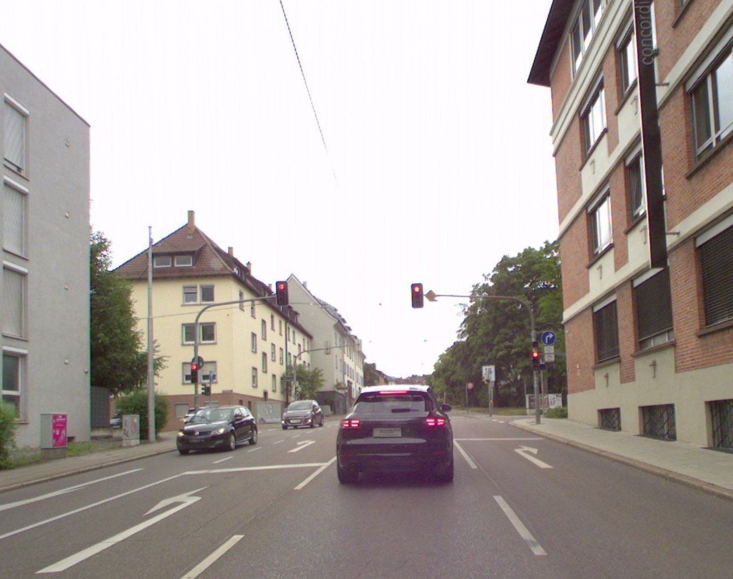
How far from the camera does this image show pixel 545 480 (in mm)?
8973

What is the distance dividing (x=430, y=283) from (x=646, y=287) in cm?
1002

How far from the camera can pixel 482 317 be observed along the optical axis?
5538 cm

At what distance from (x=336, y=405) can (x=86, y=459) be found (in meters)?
57.0

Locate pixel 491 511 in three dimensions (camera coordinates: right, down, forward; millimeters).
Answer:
(1561, 2708, 6687)

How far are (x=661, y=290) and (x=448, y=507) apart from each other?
425 inches

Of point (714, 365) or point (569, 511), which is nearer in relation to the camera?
point (569, 511)

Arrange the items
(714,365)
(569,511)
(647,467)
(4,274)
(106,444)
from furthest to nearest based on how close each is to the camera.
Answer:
(106,444) → (4,274) → (714,365) → (647,467) → (569,511)

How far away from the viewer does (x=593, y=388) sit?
20.2 meters

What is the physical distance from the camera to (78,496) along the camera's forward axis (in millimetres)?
10097

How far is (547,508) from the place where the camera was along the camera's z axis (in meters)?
6.79

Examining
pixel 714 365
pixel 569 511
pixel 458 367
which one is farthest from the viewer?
pixel 458 367

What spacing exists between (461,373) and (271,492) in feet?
200

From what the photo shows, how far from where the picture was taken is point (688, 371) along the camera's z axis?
1292 cm

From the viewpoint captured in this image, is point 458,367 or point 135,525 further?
point 458,367

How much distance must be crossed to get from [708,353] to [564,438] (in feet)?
17.1

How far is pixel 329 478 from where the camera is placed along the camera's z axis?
10.0m

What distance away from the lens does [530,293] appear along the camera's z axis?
46.8m

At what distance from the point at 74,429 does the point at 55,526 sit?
16.3 metres

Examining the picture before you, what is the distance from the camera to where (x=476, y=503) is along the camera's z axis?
7.37m

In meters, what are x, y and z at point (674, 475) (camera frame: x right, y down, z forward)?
(5.12, 3.00, 8.78)

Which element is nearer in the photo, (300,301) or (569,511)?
(569,511)

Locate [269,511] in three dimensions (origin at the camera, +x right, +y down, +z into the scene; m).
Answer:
(-1.28, 2.89, 7.35)
